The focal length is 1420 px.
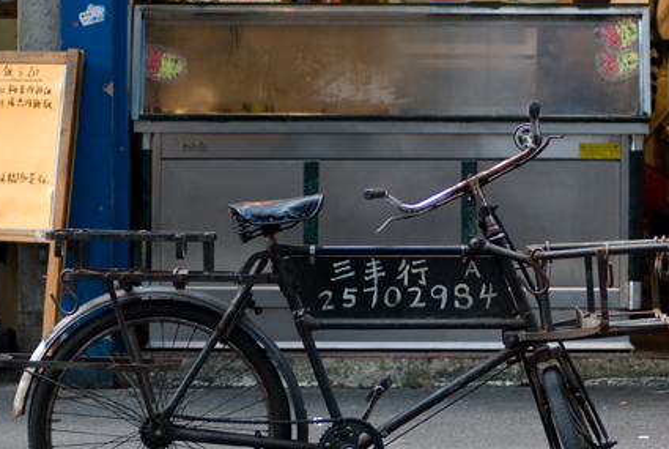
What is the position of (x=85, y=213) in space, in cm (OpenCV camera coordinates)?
(-125, -6, 733)

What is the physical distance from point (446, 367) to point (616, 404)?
914 mm

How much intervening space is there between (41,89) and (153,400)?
2758mm

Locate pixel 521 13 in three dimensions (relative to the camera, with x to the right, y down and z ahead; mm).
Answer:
(962, -1085, 7218)

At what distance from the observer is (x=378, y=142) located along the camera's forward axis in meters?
7.32

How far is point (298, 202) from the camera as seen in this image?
456 centimetres

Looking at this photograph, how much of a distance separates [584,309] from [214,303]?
122 centimetres

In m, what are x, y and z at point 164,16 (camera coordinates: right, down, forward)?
(-0.87, -1.06, 7.32)

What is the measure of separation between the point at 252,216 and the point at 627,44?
331 cm

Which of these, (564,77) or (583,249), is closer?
(583,249)

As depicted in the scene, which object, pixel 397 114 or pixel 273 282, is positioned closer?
pixel 273 282

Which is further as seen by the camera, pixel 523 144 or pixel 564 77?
pixel 564 77

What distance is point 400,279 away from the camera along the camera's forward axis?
15.0ft

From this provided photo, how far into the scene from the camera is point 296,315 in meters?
4.64

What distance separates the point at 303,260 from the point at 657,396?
2.99 meters

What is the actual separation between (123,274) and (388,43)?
3.01m

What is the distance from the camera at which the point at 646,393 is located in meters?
7.04

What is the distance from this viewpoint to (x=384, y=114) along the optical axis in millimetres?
7350

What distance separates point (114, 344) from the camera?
4751mm

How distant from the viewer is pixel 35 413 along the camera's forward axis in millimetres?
4734

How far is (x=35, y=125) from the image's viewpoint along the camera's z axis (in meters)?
7.03
